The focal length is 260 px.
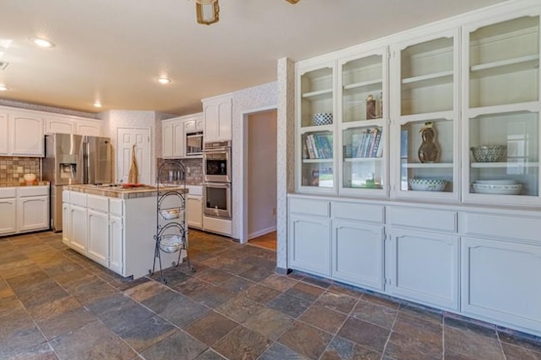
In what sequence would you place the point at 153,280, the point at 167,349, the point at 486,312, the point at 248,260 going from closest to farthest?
the point at 167,349, the point at 486,312, the point at 153,280, the point at 248,260

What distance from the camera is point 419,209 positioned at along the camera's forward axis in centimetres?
222

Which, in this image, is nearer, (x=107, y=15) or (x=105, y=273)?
(x=107, y=15)

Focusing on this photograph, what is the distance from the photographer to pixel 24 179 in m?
4.60

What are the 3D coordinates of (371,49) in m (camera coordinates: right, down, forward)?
(0.97, -1.25, 2.54)

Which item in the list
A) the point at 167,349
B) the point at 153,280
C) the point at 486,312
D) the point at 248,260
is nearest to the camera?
the point at 167,349

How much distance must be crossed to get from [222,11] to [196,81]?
1.72 m

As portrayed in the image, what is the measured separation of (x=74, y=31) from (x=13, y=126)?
11.3 ft

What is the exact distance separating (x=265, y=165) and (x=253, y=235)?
124cm

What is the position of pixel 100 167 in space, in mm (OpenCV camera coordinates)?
(-3393, -250, 5088)

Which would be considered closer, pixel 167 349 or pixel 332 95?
pixel 167 349

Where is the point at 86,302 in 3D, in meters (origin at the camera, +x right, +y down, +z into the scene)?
(-1.59, 1.06, 2.21)

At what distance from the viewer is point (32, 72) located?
3163 mm

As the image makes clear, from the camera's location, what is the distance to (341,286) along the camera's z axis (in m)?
2.63

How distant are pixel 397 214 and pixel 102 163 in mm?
5318

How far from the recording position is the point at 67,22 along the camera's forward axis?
209 cm

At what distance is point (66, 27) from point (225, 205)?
2889mm

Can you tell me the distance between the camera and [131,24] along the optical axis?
215 centimetres

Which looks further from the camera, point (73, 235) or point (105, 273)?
point (73, 235)

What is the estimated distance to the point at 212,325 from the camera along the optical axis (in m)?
1.94

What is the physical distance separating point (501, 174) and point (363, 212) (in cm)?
108

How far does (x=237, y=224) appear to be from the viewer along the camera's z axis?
4136 millimetres

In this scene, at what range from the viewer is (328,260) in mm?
2678
